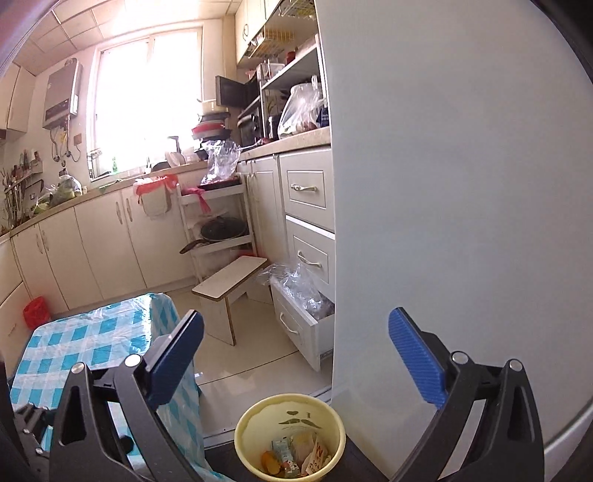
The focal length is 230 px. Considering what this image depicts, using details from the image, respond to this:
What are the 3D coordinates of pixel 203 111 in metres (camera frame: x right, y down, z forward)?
(-0.683, -1.009, 1.347)

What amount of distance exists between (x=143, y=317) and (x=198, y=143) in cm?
160.9

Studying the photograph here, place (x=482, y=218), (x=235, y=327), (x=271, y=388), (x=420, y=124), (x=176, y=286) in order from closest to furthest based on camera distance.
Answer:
1. (x=482, y=218)
2. (x=420, y=124)
3. (x=271, y=388)
4. (x=235, y=327)
5. (x=176, y=286)

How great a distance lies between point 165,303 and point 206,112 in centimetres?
140.6

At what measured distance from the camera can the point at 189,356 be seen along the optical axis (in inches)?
3.33

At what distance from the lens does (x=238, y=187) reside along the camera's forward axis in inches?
43.43

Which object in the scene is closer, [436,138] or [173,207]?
[436,138]

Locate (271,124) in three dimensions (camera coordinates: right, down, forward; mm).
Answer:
(-130, -651, 1067)

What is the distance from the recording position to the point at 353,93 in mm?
203

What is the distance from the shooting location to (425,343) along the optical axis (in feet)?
0.242

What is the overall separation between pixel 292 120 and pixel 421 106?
552mm

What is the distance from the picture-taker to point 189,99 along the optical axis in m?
1.448

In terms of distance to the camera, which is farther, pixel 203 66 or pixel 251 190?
pixel 203 66

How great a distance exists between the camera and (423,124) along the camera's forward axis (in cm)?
14.9

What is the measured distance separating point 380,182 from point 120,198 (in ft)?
4.541

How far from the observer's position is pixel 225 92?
1.247 meters

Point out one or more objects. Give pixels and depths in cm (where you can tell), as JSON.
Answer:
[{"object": "orange peel", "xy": [269, 462]}, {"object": "white fridge door", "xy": [463, 185], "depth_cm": 13.6}, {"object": "wooden stool", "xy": [232, 282], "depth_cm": 91.4}]

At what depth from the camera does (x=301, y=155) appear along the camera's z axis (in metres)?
0.597
